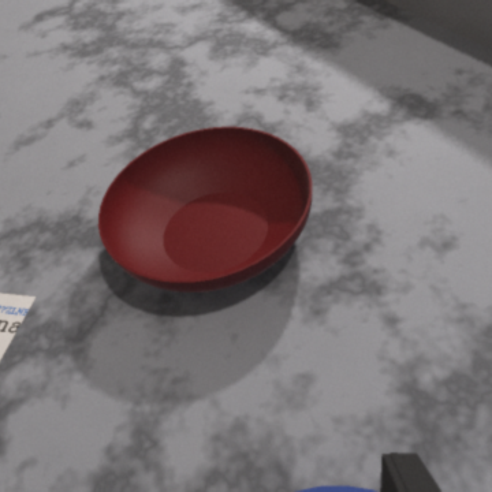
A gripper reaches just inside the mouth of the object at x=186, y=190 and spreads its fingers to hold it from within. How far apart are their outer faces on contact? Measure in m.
0.120
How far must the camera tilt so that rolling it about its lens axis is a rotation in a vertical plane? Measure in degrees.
48
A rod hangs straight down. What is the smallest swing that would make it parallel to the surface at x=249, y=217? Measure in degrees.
90
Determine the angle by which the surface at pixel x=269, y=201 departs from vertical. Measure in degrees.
64
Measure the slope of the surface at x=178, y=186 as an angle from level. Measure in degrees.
31
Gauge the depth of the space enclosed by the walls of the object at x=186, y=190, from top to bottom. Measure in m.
0.030
